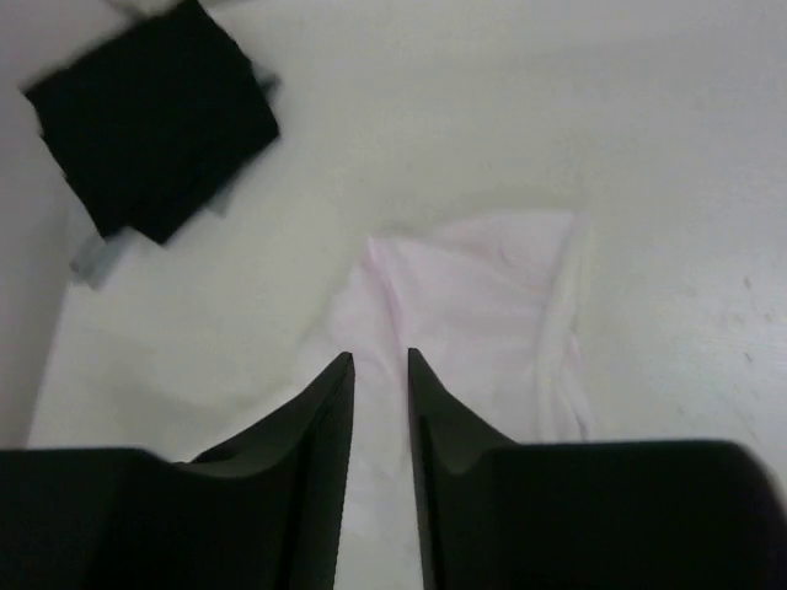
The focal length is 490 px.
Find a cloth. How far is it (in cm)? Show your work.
Position in the image: (156, 116)
Edges: (69, 180), (253, 74)
Size in the image = sqrt((253 - 69)**2 + (180 - 74)**2) = 212 px
Real size ~ 20.6 cm
Depth = focal length * real size / size in the image = 490 * 20.6 / 212 = 47.6 cm
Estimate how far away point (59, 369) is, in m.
0.581
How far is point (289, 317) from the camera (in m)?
0.409
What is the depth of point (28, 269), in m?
0.623
